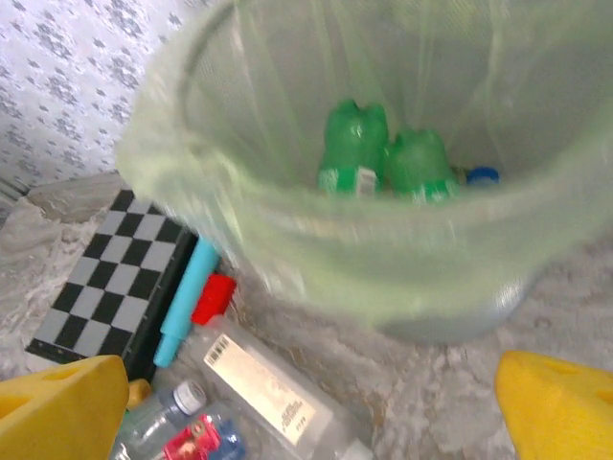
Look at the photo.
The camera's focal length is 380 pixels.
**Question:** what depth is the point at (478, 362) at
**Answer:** 34.9 cm

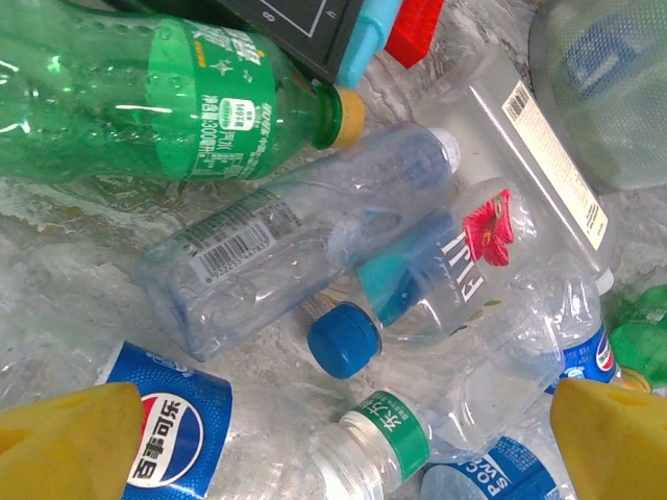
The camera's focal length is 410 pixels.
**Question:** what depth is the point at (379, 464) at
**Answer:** 17.5 cm

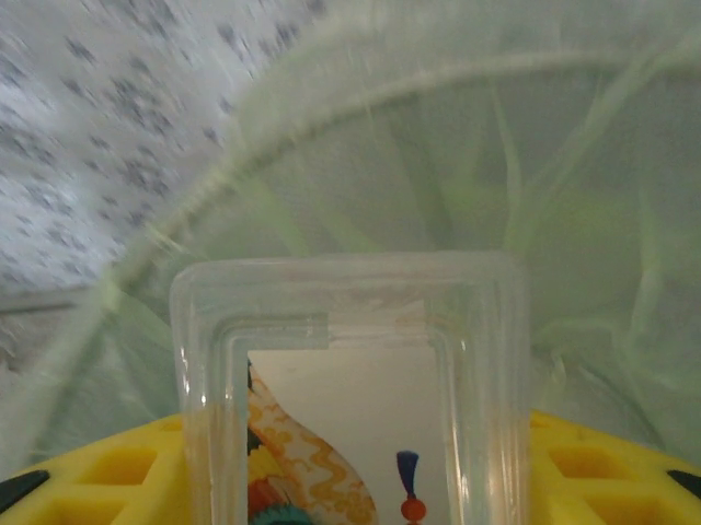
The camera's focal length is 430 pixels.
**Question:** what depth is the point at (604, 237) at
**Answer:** 16.3 cm

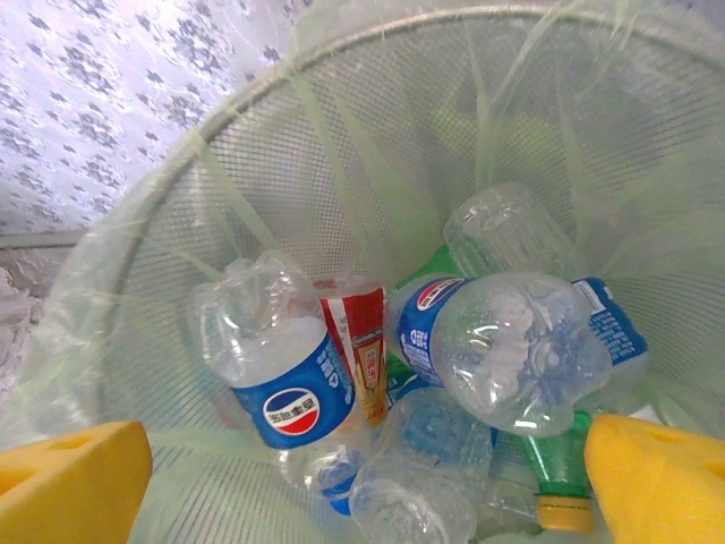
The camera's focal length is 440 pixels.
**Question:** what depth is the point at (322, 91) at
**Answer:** 22.3 cm

